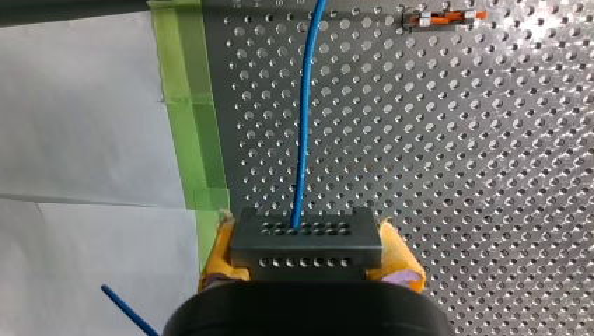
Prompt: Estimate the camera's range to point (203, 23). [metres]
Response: 0.404 metres

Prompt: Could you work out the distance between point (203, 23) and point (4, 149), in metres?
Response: 0.284 metres

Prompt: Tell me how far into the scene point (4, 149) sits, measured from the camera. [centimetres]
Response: 48.5 centimetres

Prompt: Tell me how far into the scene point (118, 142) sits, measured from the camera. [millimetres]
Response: 459 millimetres

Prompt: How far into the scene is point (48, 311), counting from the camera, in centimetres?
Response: 57.4 centimetres

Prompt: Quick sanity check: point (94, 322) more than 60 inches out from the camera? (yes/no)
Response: no

